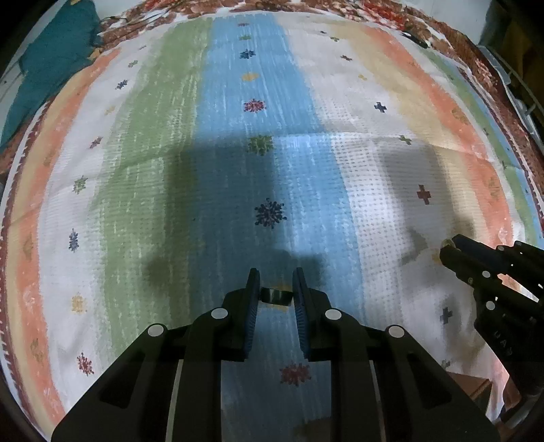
Q: Estimate, in the real 3D scene, the distance from the spot at pixel (109, 159) to the spot at pixel (180, 131). Measure in centimetres.
A: 8.1 cm
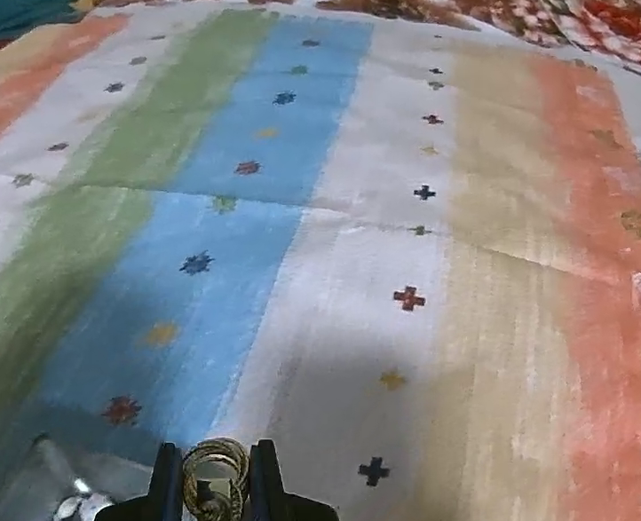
Q: Estimate, in the real 3D scene, the distance from the spot at pixel (549, 442) to the spot at pixel (457, 424). Measure in centimetres.
A: 5.6 cm
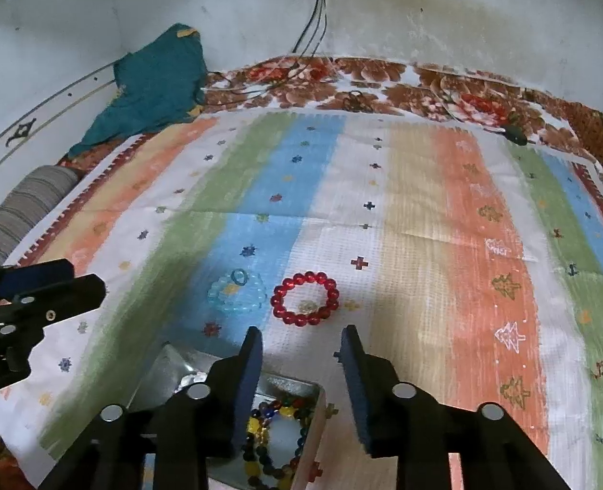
Q: Estimate, in the real 3D scene, the distance from the spot at pixel (395, 169) to the spot at pixel (97, 67). Measure in centimetres.
A: 124.2 cm
